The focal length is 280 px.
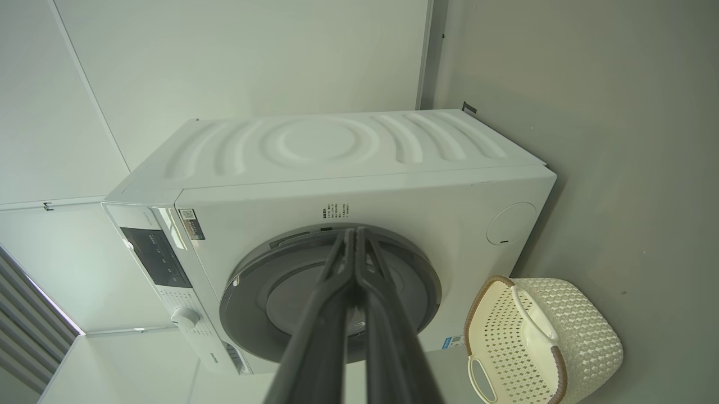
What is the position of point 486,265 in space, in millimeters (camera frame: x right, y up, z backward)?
(287, -139, -618)

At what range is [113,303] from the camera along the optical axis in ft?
4.292

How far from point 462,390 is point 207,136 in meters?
1.198

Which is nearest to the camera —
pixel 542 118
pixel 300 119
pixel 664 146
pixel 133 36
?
pixel 664 146

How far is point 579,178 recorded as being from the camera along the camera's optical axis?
1.627ft

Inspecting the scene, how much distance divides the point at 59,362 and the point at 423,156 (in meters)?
1.909

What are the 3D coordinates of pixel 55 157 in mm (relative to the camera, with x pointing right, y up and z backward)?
(-1076, 162, -944)

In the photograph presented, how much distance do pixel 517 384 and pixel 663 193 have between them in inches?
18.68

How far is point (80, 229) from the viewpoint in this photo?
42.91 inches

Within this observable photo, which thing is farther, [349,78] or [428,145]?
[349,78]

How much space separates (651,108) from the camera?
1.209 feet

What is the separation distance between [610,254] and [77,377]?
2.005 metres

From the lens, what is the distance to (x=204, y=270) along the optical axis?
0.510 metres

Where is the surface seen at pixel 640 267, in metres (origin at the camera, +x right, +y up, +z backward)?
(0.422, -0.096, -0.397)

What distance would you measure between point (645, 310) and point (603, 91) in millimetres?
346

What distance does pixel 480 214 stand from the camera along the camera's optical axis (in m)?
0.525

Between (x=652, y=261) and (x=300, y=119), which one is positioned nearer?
(x=652, y=261)

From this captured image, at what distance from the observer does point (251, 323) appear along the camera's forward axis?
54.3cm

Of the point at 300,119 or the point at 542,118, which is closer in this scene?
the point at 542,118

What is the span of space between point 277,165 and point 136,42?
0.743 meters

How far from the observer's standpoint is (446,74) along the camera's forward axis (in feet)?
3.310

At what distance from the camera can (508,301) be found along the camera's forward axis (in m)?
0.607

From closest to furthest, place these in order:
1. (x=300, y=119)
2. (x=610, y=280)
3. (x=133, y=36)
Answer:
(x=610, y=280) < (x=300, y=119) < (x=133, y=36)
